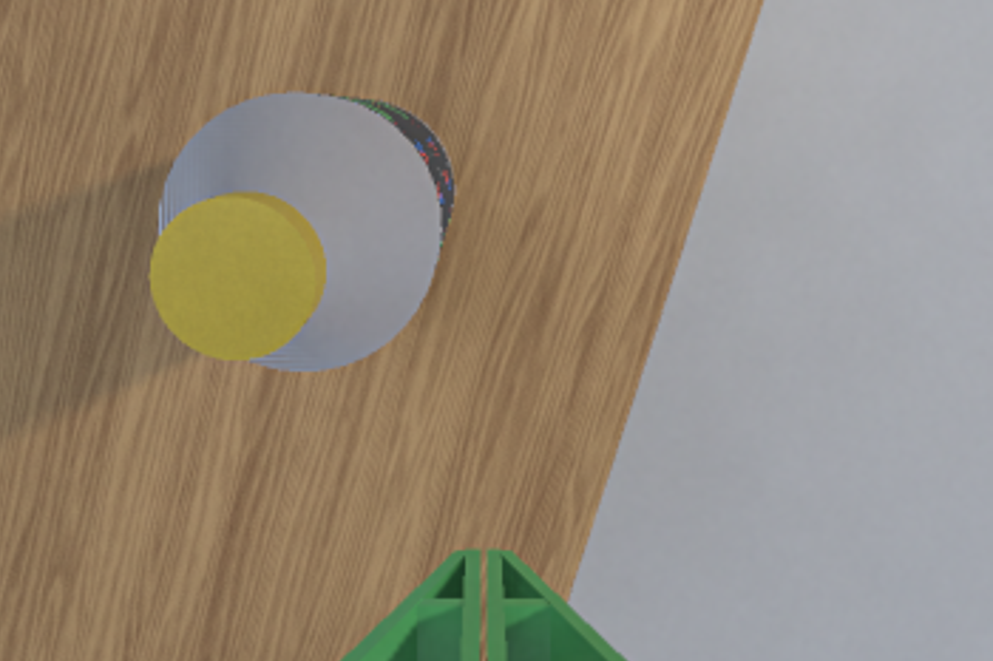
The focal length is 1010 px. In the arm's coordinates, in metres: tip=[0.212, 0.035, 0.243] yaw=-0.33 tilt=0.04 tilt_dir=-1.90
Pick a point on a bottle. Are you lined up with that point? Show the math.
Bottle: at (270, 259)
Where the gripper would land: (482, 305)
Gap right in the picture ~ -0.038 m
Gap up in the picture ~ 0.049 m
Picture right, in the arm's axes = (cos(yaw), sin(yaw)) = (cos(-0.33), sin(-0.33)) = (0.946, -0.324)
Picture up, in the arm's axes = (-sin(yaw), cos(yaw)) = (0.324, 0.946)
Move = gap right * picture right + gap up * picture up = -0.038 * (0.946, -0.324) + 0.049 * (0.324, 0.946) = (-0.020, 0.059) m
Goal = tip + move = (0.212, 0.035) + (-0.020, 0.059) = (0.192, 0.094) m
Distance to move = sqrt((-0.020)**2 + 0.059**2) = 0.062 m
Lined up (within 0.02 m)? 0.062 >= 0.02, so no
